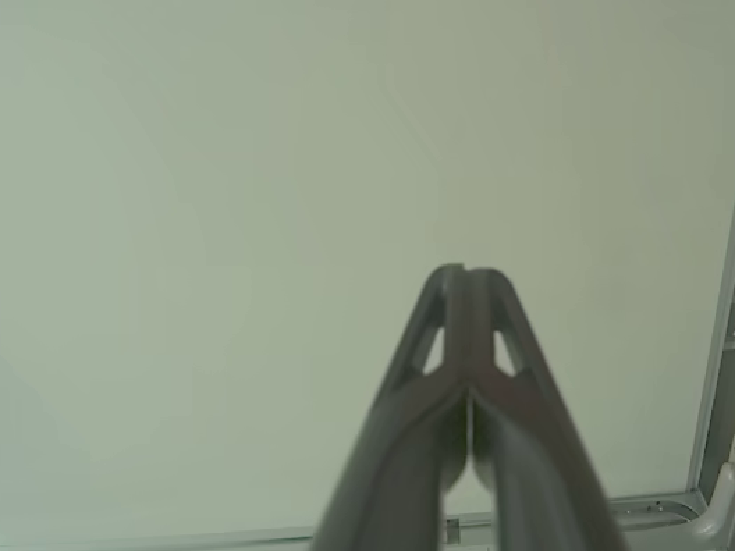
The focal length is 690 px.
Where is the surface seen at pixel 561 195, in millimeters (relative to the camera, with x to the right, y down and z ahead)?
(248, -101, 852)

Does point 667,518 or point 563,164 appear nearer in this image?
point 563,164

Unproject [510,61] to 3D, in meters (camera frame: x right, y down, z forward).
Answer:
(0.165, -0.249, 0.771)

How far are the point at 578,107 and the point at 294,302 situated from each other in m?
0.454

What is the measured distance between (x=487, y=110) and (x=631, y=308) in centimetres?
35.9

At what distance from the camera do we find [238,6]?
2.495ft

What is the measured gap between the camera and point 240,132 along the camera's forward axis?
2.738 feet

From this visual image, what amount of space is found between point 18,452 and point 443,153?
798mm

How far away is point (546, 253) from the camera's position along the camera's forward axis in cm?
89.7

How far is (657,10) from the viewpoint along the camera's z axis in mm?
730

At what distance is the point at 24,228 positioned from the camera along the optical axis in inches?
35.97

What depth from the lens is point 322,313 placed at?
95.8cm

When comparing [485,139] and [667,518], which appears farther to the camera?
[667,518]

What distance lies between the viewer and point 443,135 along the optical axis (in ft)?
2.696

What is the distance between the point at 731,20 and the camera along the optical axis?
729 mm

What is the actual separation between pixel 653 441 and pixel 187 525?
76.5cm

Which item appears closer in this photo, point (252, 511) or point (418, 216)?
point (418, 216)

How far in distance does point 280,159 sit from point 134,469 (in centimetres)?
57.5

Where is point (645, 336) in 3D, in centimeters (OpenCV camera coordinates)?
(40.0, 9.0, 95.5)

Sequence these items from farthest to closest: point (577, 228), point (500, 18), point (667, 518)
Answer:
point (667, 518)
point (577, 228)
point (500, 18)

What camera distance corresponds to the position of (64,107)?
32.68 inches

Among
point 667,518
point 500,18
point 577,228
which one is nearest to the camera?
point 500,18

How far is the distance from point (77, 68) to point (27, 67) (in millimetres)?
57
